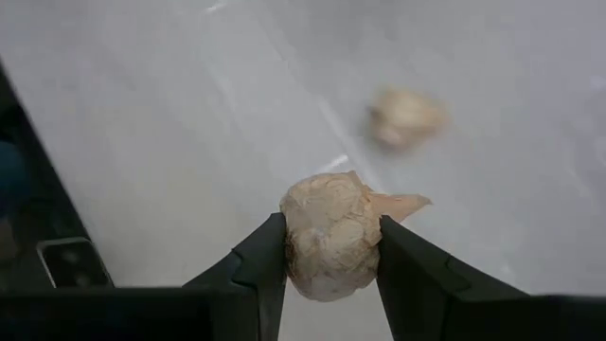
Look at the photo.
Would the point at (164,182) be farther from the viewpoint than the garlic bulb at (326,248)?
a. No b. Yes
b. Yes

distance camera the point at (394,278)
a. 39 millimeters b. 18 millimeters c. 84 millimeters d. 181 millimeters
c. 84 millimeters

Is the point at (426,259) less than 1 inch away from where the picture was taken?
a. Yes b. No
b. No

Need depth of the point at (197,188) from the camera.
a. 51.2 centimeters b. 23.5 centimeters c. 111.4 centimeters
b. 23.5 centimeters

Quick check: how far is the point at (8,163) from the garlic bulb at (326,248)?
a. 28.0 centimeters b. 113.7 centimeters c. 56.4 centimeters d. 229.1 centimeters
a. 28.0 centimeters

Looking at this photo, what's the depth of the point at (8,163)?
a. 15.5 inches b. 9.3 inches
b. 9.3 inches

